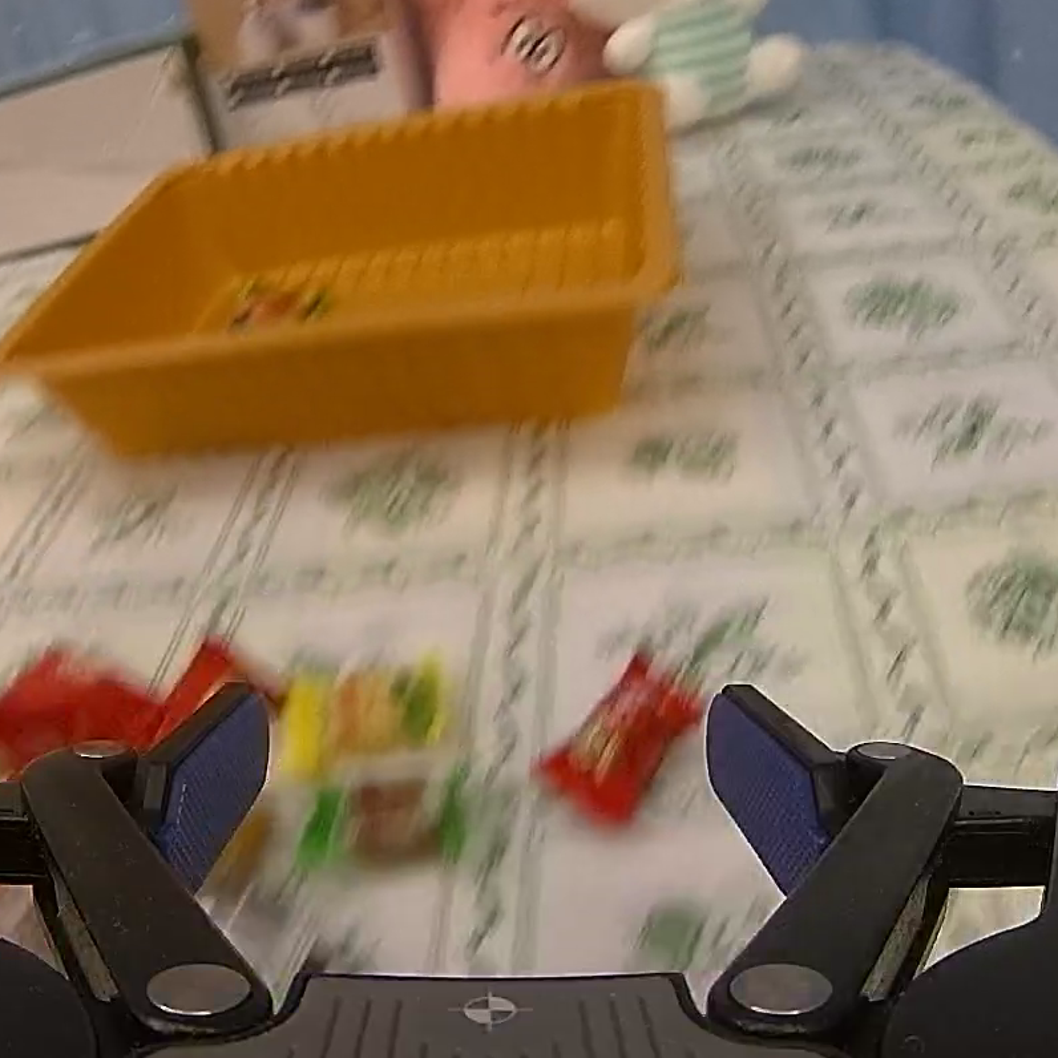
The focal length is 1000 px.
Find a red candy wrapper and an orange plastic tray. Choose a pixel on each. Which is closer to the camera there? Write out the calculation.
Red candy wrapper: pixel (605, 766), depth: about 21.7 cm
Orange plastic tray: pixel (487, 255), depth: about 48.6 cm
Compare the depths: 21.7 < 48.6
Closer to the camera: red candy wrapper
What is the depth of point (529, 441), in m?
0.355
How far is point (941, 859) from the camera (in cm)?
7.6
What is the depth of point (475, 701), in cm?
26.0
